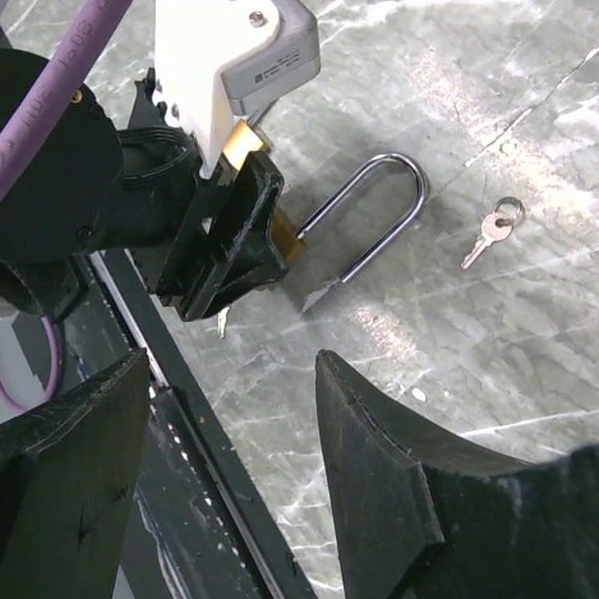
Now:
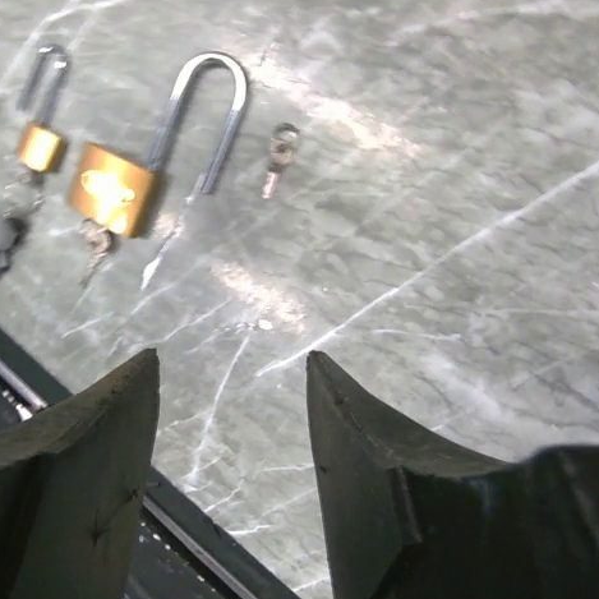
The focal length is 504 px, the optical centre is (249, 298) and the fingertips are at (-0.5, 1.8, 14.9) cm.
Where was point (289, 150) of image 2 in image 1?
[508, 227]
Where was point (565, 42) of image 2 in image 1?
out of view
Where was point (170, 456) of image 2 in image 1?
[274, 482]
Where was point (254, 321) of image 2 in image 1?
[408, 386]
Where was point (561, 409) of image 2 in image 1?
out of view
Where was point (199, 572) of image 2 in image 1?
out of view
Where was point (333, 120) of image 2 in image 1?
[571, 210]
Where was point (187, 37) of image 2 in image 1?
[429, 78]
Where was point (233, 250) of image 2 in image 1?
[408, 309]
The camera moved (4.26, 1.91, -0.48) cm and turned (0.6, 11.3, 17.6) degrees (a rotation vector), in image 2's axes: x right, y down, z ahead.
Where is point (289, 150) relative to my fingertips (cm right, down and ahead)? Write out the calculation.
Same point in image 1: (508, 227)
Lens distortion: small
Without the rotation = (508, 227) rotated by (-0.6, -11.3, -17.6) degrees = (364, 182)
Shift in x = 364 − 289 = 75 px
Pixels from centre = 364 − 249 = 115 px
Depth = (focal length × move right − pixels from centre × move ahead) / shift = (504 × 4.26 − 115 × (-0.48)) / 75 = (2147.04 − (-55.2)) / 75 = 2202.24 / 75 = 29.4 cm
Right of the camera = (x − centre x) × depth / focal length = (289 − 249) × 29.4 / 504 = 2.3 cm
Down from the camera = (y − centre y) × depth / focal length = (150 − 298) × 29.4 / 504 = -8.6 cm
Offset = (right, down, depth) − fingertips = (2.3, -8.6, 29.4) − (-0.5, 1.8, 14.9) = (2.8, -10.4, 14.5) cm
Would closing now pinch that exact spot? no
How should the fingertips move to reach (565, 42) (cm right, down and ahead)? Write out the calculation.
Same point in image 1: out of view, so can't triangulate
Depth by eye ≈ 23.5 cm
Right of the camera ≈ 14.9 cm
Down from the camera ≈ -12.1 cm
Offset = (right, down, depth) − fingertips = (14.9, -12.1, 23.5) − (-0.5, 1.8, 14.9) = (15.4, -13.9, 8.6) cm
Would closing now pinch that exact spot? no
